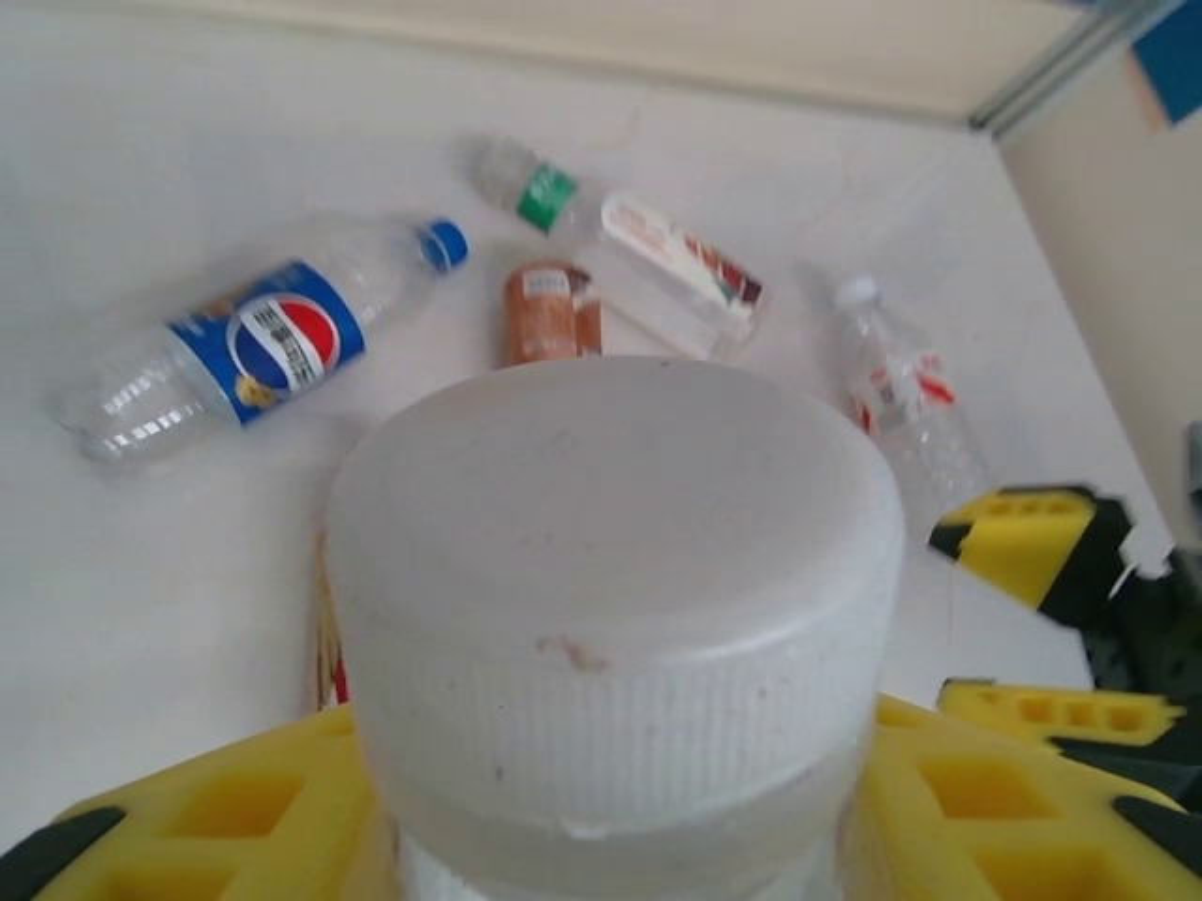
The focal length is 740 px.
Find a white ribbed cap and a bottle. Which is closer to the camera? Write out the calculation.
White ribbed cap: at (615, 571), depth ~ 5.5 cm
Bottle: at (222, 365), depth ~ 34.8 cm
Depths: 5.5 < 34.8
Closer: white ribbed cap
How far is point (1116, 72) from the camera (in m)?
0.729
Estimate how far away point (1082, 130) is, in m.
0.762
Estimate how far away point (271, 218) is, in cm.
44.1
